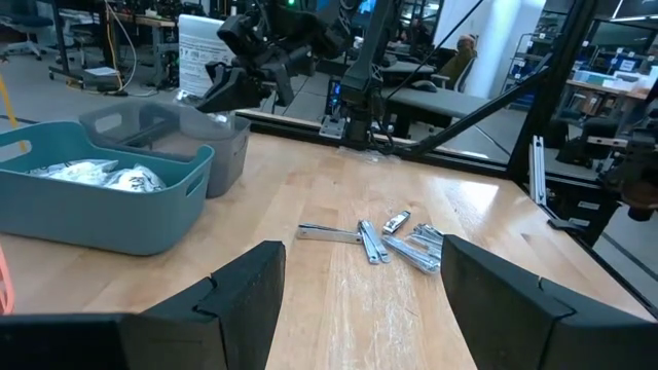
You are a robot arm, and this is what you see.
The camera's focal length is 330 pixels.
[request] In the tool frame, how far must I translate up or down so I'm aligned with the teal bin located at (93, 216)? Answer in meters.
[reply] 0.068 metres down.
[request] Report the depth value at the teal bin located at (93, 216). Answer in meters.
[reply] 0.295 metres.
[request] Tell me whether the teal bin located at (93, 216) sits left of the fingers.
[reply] Yes.
